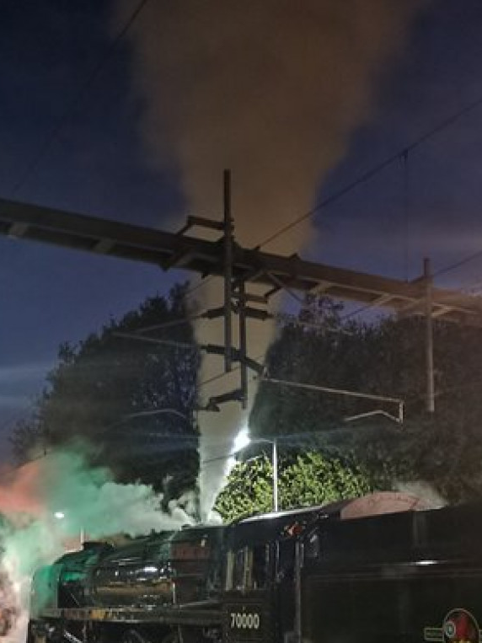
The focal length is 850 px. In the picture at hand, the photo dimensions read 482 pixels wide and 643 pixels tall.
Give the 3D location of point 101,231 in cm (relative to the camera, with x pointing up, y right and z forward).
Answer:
(99, -155, 949)

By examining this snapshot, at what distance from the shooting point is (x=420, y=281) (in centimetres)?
1153

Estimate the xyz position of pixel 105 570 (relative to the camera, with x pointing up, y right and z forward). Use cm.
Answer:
(-496, -269, 1644)

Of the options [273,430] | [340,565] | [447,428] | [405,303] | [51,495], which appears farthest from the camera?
[51,495]

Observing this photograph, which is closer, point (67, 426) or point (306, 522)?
point (306, 522)

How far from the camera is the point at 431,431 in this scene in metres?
24.0

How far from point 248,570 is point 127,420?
87.0ft

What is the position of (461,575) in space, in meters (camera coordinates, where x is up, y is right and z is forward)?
(-2.38, 2.07, 7.89)

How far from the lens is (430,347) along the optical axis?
11320mm

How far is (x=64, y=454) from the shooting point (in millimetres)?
40570

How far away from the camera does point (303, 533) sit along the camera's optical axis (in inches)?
418

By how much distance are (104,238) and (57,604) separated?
472 inches

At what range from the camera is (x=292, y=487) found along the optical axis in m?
27.1

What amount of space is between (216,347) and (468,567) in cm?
362

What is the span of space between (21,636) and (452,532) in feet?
66.5

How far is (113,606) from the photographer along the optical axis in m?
15.7

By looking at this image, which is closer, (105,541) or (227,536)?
(227,536)

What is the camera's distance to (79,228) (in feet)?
30.8

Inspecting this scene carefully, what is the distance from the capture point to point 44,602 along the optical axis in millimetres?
19555

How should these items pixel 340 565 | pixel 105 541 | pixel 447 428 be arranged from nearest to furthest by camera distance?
pixel 340 565, pixel 105 541, pixel 447 428

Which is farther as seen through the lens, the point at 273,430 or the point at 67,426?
the point at 67,426

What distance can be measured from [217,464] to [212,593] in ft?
66.6

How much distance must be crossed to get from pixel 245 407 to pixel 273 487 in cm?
1651
